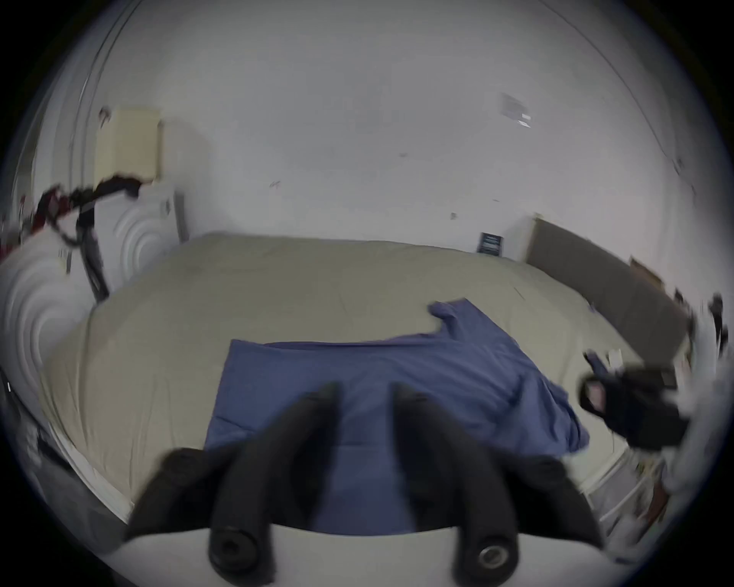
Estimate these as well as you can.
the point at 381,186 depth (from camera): 40.0 in
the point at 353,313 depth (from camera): 19.8 in
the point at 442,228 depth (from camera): 45.4 in
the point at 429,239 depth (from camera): 46.4 in
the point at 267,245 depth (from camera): 33.7 in
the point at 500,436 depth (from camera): 9.7 in
